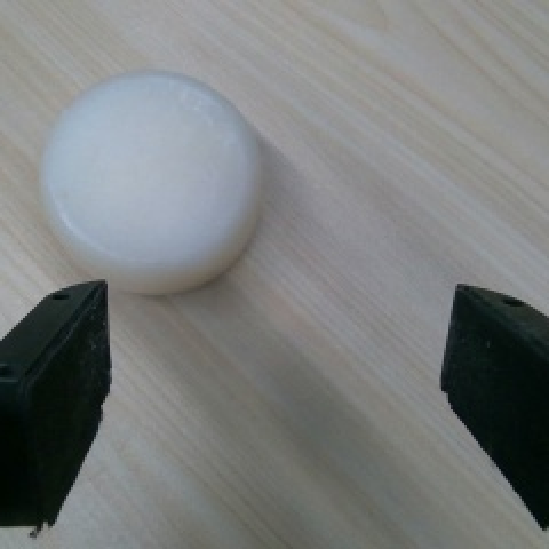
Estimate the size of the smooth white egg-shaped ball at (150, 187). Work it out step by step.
True span ≈ 6.5 cm
Endpoints: (150, 72), (150, 293)
Apparent span = 293 − 72 = 221 px
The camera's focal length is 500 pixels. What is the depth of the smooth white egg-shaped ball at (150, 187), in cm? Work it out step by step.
Depth = focal length × true span ÷ apparent span = 500 × 6.5 ÷ 221 = 14.7 cm
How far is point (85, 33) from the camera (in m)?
0.188
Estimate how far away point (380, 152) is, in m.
0.178
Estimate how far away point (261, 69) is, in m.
0.184
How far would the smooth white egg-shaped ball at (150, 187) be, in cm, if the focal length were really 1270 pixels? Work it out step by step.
Depth = focal length × true span ÷ apparent span = 1270 × 6.5 ÷ 221 = 37.4 cm
